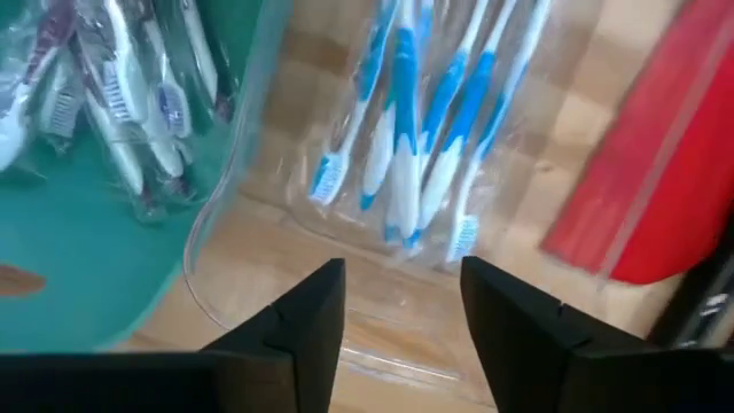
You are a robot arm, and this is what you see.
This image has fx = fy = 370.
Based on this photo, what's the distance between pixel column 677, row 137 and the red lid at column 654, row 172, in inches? 0.9 inches
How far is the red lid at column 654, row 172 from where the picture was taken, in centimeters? 22.4 centimeters
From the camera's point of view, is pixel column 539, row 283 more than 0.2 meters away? Yes
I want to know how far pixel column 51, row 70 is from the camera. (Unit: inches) 7.7 inches
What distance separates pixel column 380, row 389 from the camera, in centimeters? 26.7 centimeters
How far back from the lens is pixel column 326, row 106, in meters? 0.219 meters
